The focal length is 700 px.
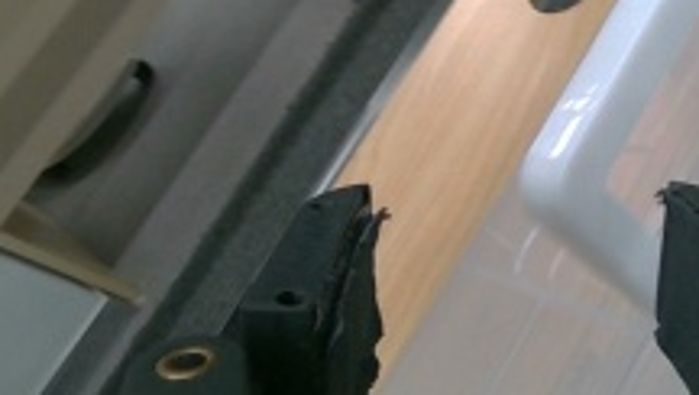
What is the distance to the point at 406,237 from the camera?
18.78 inches

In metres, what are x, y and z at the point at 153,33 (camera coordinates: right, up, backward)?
(-0.532, 0.454, -2.044)

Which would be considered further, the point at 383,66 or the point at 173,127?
the point at 173,127

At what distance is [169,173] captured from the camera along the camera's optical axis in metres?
1.699

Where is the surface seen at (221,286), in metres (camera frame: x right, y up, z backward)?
(-0.245, -0.176, -1.436)

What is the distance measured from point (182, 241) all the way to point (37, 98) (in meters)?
0.404

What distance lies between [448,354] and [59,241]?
137.2 cm

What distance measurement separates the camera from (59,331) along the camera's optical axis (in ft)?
4.804

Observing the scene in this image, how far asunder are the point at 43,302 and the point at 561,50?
4.028ft

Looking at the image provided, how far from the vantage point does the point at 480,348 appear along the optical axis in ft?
1.337

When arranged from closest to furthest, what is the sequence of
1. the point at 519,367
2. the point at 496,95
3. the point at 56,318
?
the point at 519,367 < the point at 496,95 < the point at 56,318

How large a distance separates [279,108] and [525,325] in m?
1.245

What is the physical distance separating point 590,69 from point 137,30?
1371mm

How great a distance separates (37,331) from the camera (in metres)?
1.435

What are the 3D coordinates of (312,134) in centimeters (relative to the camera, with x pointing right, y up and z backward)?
(-7.1, 13.2, -149.4)

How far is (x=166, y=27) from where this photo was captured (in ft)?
6.626

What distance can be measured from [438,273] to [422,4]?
1.141 m

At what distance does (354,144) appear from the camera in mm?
1413

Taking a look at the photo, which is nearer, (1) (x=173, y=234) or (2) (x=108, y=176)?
(1) (x=173, y=234)

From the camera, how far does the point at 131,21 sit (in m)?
1.387

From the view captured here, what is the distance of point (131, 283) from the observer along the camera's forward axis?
156.2 cm

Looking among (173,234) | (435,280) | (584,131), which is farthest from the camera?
(173,234)

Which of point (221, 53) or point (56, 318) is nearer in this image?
point (56, 318)
